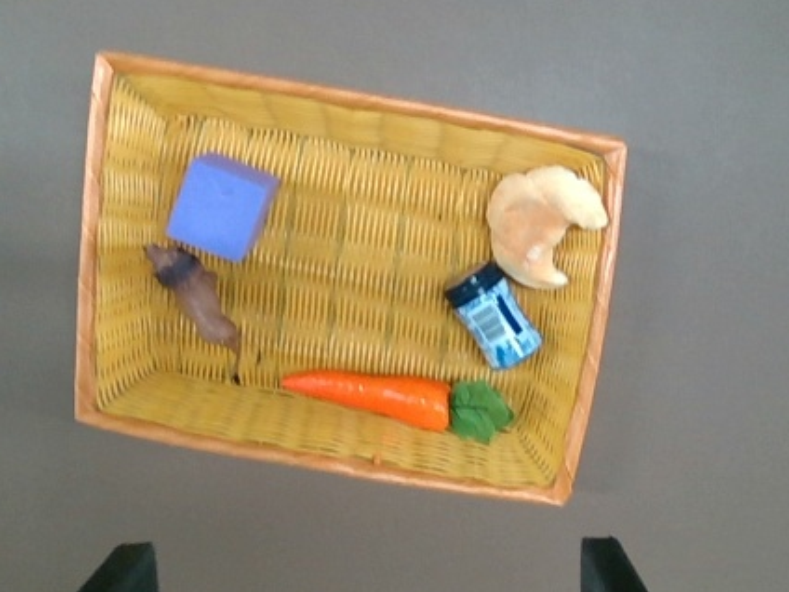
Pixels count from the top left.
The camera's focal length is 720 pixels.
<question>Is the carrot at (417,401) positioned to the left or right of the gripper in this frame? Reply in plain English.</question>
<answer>That's right.</answer>
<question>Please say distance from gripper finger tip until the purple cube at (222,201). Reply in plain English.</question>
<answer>Something like 39.9 centimetres.</answer>
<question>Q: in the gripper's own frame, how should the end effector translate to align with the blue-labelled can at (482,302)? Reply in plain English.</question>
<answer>Translate 6.3 centimetres right and 0.4 centimetres up.</answer>
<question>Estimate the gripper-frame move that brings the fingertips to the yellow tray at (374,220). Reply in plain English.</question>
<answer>Go 2.1 centimetres left, 6.5 centimetres up and 42.9 centimetres forward.</answer>
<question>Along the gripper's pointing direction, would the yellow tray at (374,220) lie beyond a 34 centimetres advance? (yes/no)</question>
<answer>Yes</answer>
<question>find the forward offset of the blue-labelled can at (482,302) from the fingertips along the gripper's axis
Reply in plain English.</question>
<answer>The blue-labelled can at (482,302) is 38.8 centimetres ahead.</answer>
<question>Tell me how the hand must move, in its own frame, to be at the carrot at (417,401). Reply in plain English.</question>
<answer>The TCP reaches the carrot at (417,401) after a tool-frame translation of 1.3 centimetres right, 7.6 centimetres down and 39.7 centimetres forward.</answer>
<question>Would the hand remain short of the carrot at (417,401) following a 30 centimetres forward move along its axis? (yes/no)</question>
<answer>Yes</answer>
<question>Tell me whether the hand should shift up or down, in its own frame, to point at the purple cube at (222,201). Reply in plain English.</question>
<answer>It's up in the gripper's frame.</answer>
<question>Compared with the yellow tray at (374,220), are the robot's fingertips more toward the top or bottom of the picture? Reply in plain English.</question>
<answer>The robot's fingertips are closer to the bottom edge than the yellow tray at (374,220).</answer>
